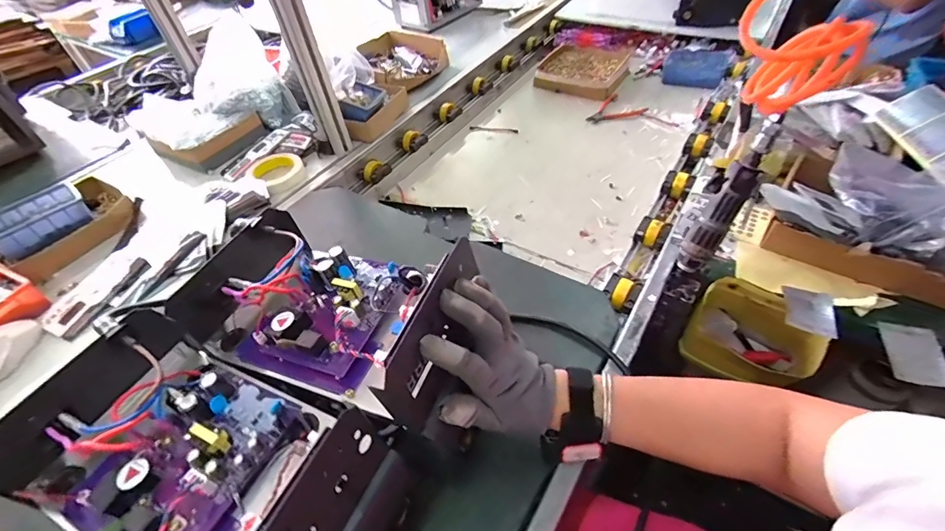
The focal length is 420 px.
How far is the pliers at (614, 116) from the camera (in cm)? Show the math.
Edge pixels: (585, 118), (648, 108)
True span across the view ≈ 16.1 cm
Span in pixels = √((648 − 585)² + (118 − 108)²) = 64 px
Depth = focal length × true span ÷ span in pixels = 420 × 16.1 ÷ 64 = 105.7 cm
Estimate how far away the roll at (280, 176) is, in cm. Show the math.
Edge pixels: (248, 171), (305, 176)
True span across the view ≈ 11.3 cm
Span in pixels = √((305 − 248)² + (176 − 171)²) = 57 px
Depth = focal length × true span ÷ span in pixels = 420 × 11.3 ÷ 57 = 83.3 cm
